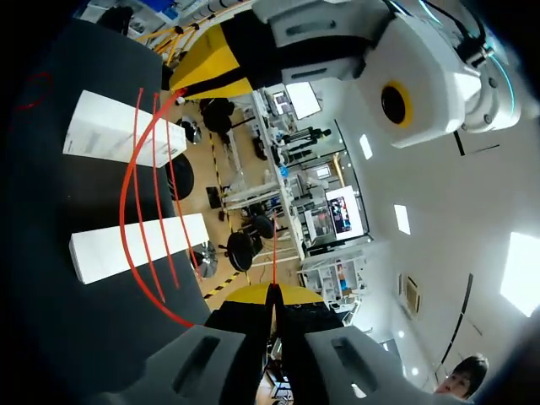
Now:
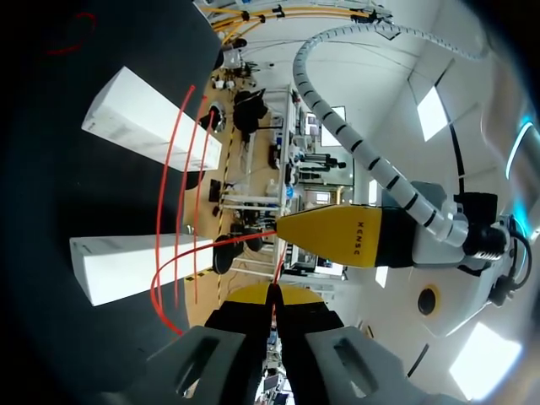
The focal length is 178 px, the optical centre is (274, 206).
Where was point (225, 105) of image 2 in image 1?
[194, 117]
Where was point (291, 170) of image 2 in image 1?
[277, 150]
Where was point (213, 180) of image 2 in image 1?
[208, 188]
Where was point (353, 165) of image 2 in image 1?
[339, 130]
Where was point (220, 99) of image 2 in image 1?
[188, 113]
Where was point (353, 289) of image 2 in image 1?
[383, 247]
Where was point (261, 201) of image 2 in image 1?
[261, 190]
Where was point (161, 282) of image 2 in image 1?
[152, 256]
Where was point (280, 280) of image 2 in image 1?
[310, 263]
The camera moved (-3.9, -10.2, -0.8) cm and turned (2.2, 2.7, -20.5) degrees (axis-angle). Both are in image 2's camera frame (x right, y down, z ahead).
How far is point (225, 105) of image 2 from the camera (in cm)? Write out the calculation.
In image 1: (194, 117)
Lens distortion: too large to triangulate
Depth by eye ≈ 185.9 cm
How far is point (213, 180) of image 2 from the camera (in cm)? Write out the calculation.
In image 1: (208, 188)
Lens distortion: small
With the camera's turn undone = (208, 188) rotated by (-2.2, -2.7, 20.5) degrees = (208, 171)
Shift in y = 171 - 180 = -9 px, too small to triangulate
Depth by eye ≈ 182.0 cm
